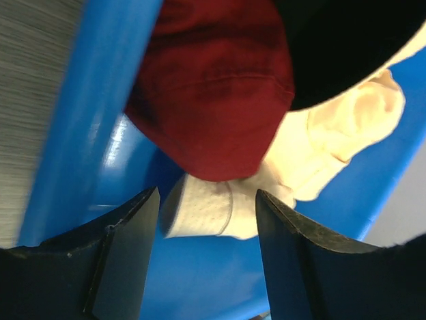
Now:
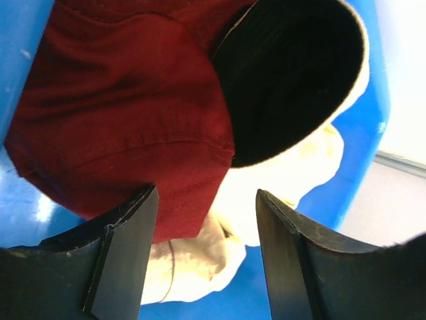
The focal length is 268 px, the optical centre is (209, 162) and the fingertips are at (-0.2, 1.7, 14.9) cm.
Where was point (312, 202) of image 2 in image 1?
[365, 161]
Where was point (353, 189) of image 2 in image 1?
[410, 150]
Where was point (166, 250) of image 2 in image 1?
[225, 189]
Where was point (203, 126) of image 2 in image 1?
[269, 64]
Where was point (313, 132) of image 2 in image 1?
[370, 76]
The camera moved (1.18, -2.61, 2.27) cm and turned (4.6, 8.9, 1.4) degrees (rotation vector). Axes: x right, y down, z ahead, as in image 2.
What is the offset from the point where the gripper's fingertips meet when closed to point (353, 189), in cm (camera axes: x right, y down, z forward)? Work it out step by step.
Match in image 1: (410, 150)
Lens distortion: small
Without the rotation = (410, 150) rotated by (-4.6, -8.9, -1.4) degrees = (351, 168)
Disparity in y = 168 - 189 = -21 px
Pixels from centre = 168 - 162 = 6 px
Depth = (focal length × move down - pixels from centre × move ahead) / disparity = (268 × (-2.61) - 6 × 2.27) / (-21) = (-699.48 - 13.62) / (-21) = -713.1 / (-21) = 34.0 cm
Right of the camera ≈ 18.5 cm
Down from the camera ≈ 3.4 cm
Offset = (right, down, depth) - fingertips = (18.5, 3.4, 34.0) - (-0.2, 1.7, 14.9) = (18.7, 1.7, 19.1) cm
Between the fingers? no
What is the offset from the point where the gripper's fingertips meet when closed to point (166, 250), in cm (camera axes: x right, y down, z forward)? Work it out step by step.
Match in image 1: (225, 189)
Lens distortion: small
Without the rotation = (225, 189) rotated by (-4.6, -8.9, -1.4) degrees = (184, 211)
Disparity in y = 211 - 250 = -39 px
Pixels from centre = 211 - 162 = 49 px
Depth = (focal length × move down - pixels from centre × move ahead) / disparity = (268 × (-2.61) - 49 × 2.27) / (-39) = (-699.48 - 111.23) / (-39) = -810.71 / (-39) = 20.8 cm
Right of the camera = (x - centre x) × depth / focal length = (166 - 209) × 20.8 / 268 = -3.3 cm
Down from the camera = (y - centre y) × depth / focal length = (250 - 162) × 20.8 / 268 = 6.8 cm
Offset = (right, down, depth) - fingertips = (-3.3, 6.8, 20.8) - (-0.2, 1.7, 14.9) = (-3.1, 5.1, 5.9) cm
Between the fingers? no
